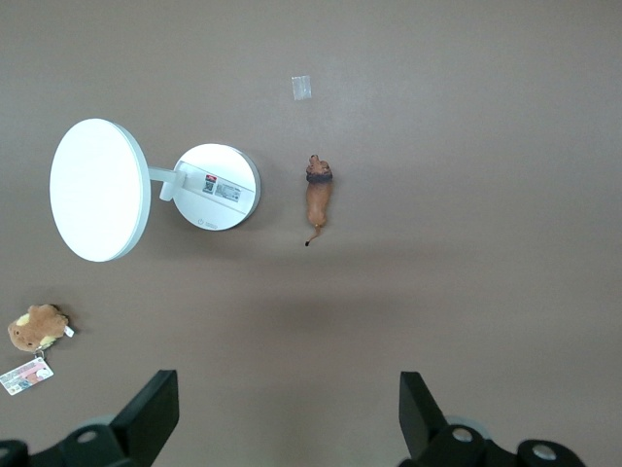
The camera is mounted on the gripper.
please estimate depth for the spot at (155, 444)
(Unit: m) about 0.130 m
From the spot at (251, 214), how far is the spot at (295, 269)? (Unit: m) about 0.103 m
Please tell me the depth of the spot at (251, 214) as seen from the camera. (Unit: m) about 0.548 m
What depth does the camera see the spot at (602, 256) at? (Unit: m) about 0.532 m
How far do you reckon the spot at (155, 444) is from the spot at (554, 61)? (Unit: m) about 0.599 m
